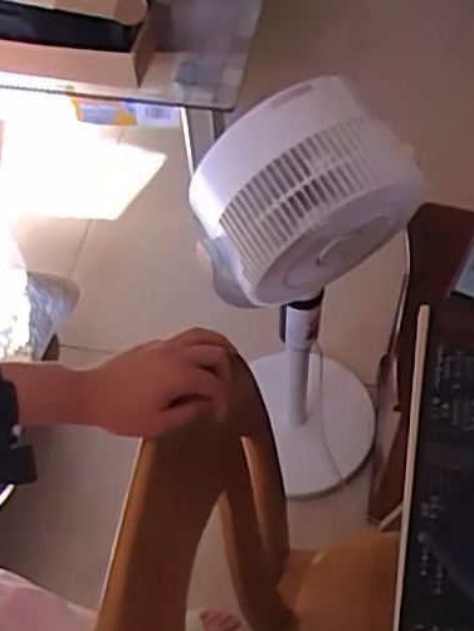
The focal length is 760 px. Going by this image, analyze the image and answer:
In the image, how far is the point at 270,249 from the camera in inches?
35.83

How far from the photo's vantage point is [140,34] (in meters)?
1.390

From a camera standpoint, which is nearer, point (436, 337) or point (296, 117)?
point (436, 337)

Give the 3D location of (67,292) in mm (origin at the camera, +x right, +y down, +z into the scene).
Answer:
(-308, -40, 1426)

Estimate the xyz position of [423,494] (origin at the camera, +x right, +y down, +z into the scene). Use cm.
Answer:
(18.0, 17.3, 71.7)

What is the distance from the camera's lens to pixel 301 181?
0.876 m

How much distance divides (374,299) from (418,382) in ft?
1.977

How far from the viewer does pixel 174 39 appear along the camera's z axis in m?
1.511

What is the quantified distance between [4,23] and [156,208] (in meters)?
0.441

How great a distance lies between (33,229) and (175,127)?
46.0cm

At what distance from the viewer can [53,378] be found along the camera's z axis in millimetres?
585

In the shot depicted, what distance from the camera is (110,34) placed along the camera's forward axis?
55.82 inches

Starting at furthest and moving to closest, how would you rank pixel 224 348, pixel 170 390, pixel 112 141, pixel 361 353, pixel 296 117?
pixel 112 141 → pixel 361 353 → pixel 296 117 → pixel 224 348 → pixel 170 390

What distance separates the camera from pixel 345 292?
1.430m

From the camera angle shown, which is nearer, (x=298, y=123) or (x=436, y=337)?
(x=436, y=337)

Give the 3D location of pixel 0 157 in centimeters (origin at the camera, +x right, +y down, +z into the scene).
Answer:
(-53.2, -35.2, 180.6)

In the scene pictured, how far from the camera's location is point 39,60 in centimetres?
147.4

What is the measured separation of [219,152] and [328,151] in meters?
0.154

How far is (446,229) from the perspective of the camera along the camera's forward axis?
1.164 m

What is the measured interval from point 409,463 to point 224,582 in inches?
26.93

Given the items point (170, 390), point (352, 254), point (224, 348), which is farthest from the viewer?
point (352, 254)

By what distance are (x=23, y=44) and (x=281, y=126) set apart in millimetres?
738

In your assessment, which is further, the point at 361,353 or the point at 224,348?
the point at 361,353
